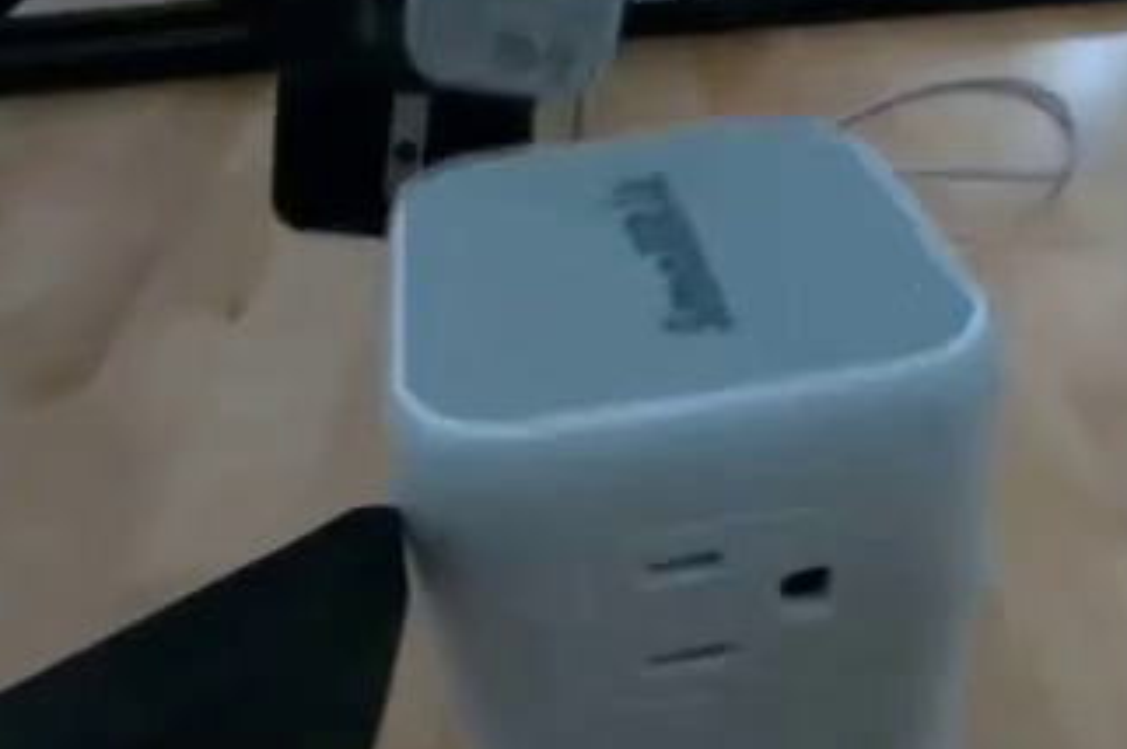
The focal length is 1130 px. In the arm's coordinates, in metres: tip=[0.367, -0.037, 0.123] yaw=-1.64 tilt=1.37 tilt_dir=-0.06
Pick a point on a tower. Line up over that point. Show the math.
Tower: at (687, 428)
Spot straight below the gripper: (790, 548)
Gap right in the image ≈ -0.008 m
Gap up in the image ≈ -0.008 m (as if seen from straight overhead; perspective puts the point's pixel above the landing spot)
Image right, in the arm's axes = (cos(yaw), sin(yaw)) = (cos(-1.64), sin(-1.64)) = (-0.069, -0.998)
Image up, in the arm's axes = (-sin(yaw), cos(yaw)) = (0.998, -0.069)
Move = gap right × image right + gap up × image up = -0.008 × (-0.069, -0.998) + (-0.008) × (0.998, -0.069) = (-0.007, 0.009) m
New position = tip + move = (0.367, -0.037) + (-0.007, 0.009) = (0.360, -0.028) m
Length of the move = √((-0.007)² + 0.009²) = 0.011 m
Lined up before the move (within 0.02 m)? 0.011 < 0.02, so yes
